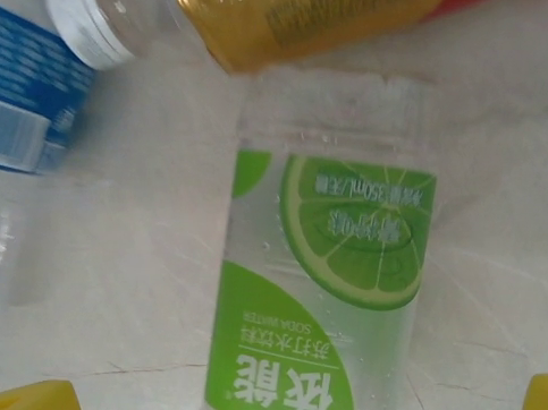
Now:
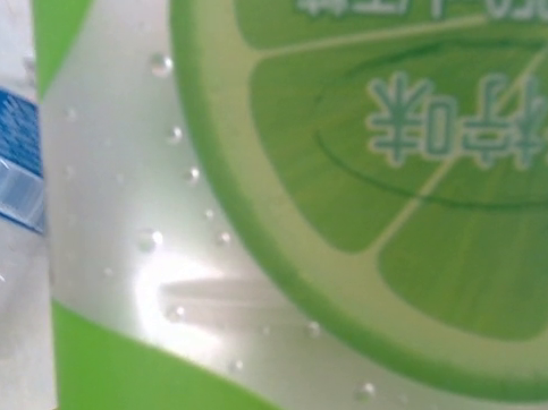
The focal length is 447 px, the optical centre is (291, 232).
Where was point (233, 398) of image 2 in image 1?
moved
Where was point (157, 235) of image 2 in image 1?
moved
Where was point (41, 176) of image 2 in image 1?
[28, 109]
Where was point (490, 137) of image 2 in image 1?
moved
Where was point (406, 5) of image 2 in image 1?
moved
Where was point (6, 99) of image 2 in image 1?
out of view
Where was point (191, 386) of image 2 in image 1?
moved
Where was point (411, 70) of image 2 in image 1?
moved
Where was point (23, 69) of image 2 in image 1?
out of view
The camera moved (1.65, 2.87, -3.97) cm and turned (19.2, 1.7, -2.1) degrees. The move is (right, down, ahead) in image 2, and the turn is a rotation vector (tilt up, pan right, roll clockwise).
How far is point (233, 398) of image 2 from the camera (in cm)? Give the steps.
In image 1: it moved, so can't triangulate
Depth by eye ≈ 5.0 cm
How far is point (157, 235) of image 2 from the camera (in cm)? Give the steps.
In image 1: it moved, so can't triangulate
Depth by eye ≈ 5.2 cm
